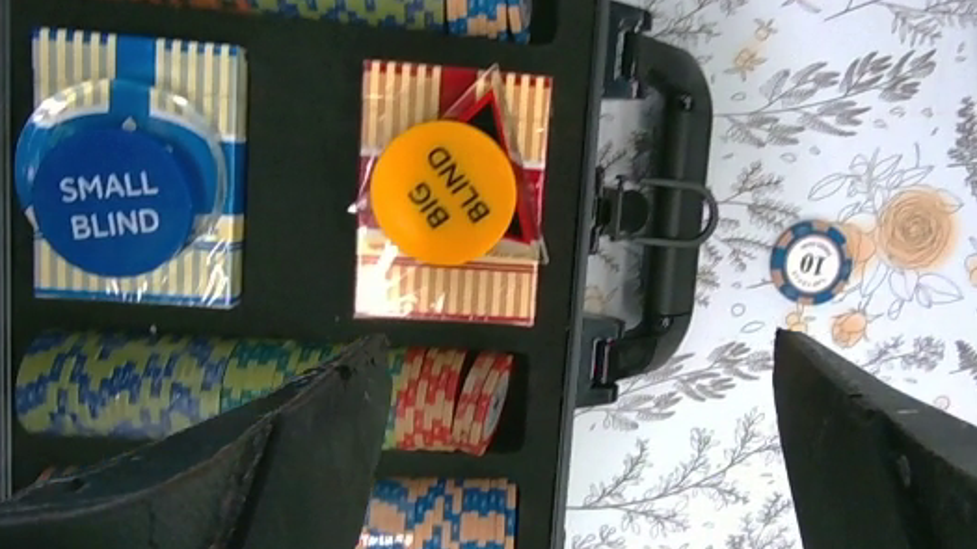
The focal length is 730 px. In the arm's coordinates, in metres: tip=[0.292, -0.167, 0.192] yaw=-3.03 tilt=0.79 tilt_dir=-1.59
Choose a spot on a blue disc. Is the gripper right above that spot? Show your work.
Blue disc: pixel (114, 201)
Spot straight below the gripper: (541, 284)
Offset right in the picture ≈ -0.138 m
Offset up in the picture ≈ 0.032 m
Picture right, in the arm's axes = (cos(yaw), sin(yaw)) = (cos(-3.03), sin(-3.03)) = (-0.994, -0.111)
Picture up, in the arm's axes = (-sin(yaw), cos(yaw)) = (0.111, -0.994)
Move = offset right × picture right + offset up × picture up = -0.138 × (-0.994, -0.111) + 0.032 × (0.111, -0.994) = (0.141, -0.016) m
Goal = tip + move = (0.292, -0.167) + (0.141, -0.016) = (0.433, -0.183) m
Length of the move = √(0.141² + (-0.016)²) = 0.142 m
Lined up (within 0.02 m)? 0.142 ≥ 0.02, so no
